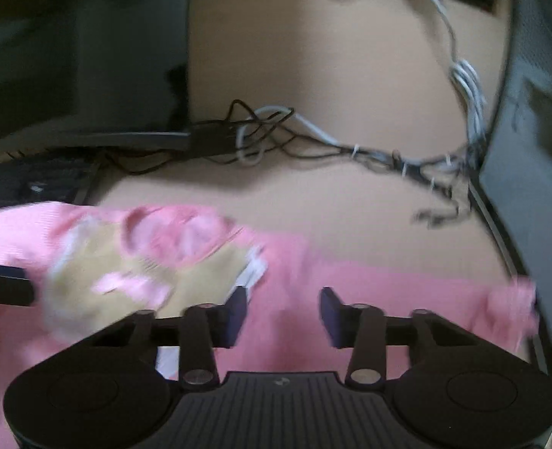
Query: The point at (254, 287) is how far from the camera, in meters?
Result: 0.243 meters
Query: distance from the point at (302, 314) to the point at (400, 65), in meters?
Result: 0.360 meters
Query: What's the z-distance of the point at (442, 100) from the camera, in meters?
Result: 0.347 meters
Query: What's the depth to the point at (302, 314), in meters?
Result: 0.221 meters
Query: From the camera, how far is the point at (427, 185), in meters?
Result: 0.370 meters
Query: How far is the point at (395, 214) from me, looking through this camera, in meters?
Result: 0.329 meters
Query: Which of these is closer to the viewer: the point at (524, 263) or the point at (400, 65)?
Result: the point at (524, 263)
